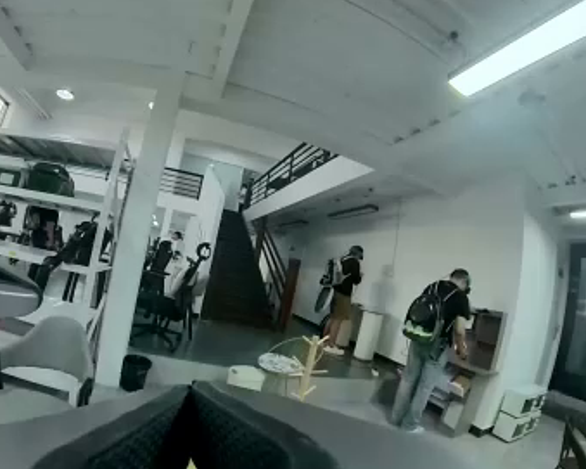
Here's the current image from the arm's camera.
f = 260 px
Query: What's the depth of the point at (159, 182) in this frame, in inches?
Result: ~76.3 in
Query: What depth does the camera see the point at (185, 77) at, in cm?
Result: ~207.5 cm
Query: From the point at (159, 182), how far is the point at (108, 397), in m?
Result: ~1.832 m
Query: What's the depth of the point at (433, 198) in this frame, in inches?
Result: ~149.4 in
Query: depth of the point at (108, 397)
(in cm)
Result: ~143.9 cm
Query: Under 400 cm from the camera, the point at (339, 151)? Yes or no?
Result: yes
